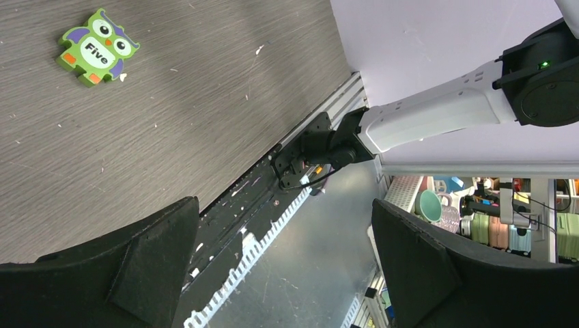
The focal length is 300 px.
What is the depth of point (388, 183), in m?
0.91
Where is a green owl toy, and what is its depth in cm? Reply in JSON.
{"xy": [97, 42], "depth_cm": 29.1}
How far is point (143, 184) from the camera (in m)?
0.34
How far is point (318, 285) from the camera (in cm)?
62.1
